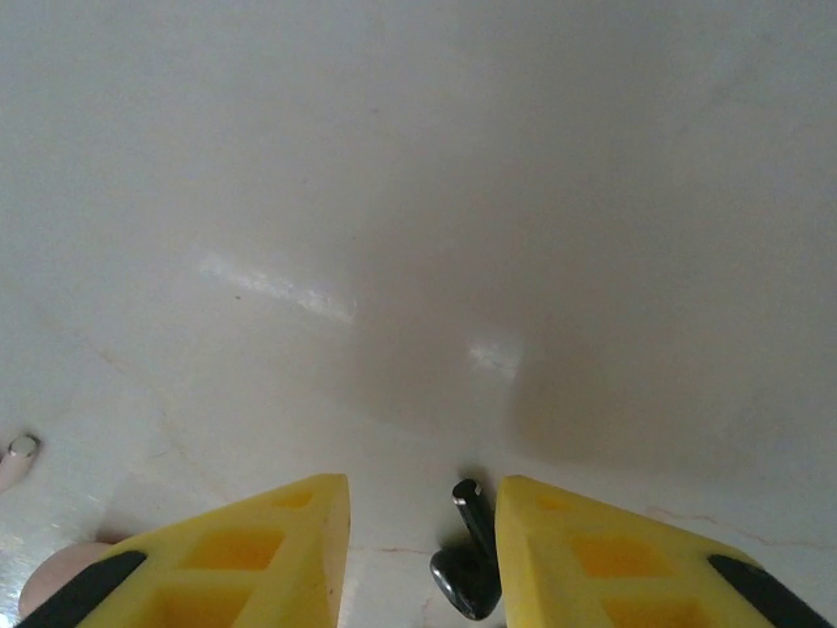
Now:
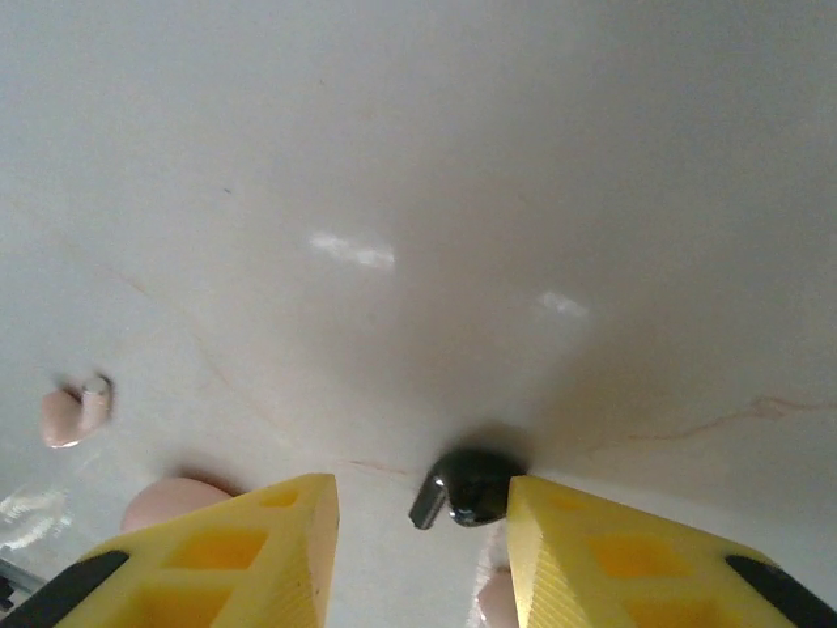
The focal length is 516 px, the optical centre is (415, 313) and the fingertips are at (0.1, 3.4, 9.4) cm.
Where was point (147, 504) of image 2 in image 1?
[58, 569]
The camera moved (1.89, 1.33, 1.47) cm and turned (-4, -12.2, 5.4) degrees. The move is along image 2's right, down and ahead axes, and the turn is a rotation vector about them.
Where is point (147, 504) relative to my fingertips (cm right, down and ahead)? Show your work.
Match in image 1: (58, 569)
Lens distortion: small
With the camera's turn undone = (58, 569) rotated by (4, 12.2, -5.4) degrees = (229, 525)
Disparity in x = 229 - 147 = 82 px
Pixels from centre = 229 - 415 = -186 px
Depth = (focal length * move right - pixels from centre * move ahead) / disparity = (516 * 1.89 - (-186) * 1.47) / 82 = (975.24 - (-273.42)) / 82 = 1248.66 / 82 = 15.2 cm
Right of the camera = (x - centre x) * depth / focal length = (147 - 415) * 15.2 / 516 = -7.9 cm
Down from the camera = (y - centre y) * depth / focal length = (504 - 313) * 15.2 / 516 = 5.6 cm
From the fingertips = (right, down, depth) - fingertips = (-7.9, 5.6, 15.2) - (0.1, 3.4, 9.4) = (-8.0, 2.2, 5.8) cm
If I closed now, would that point be between the fingertips? no
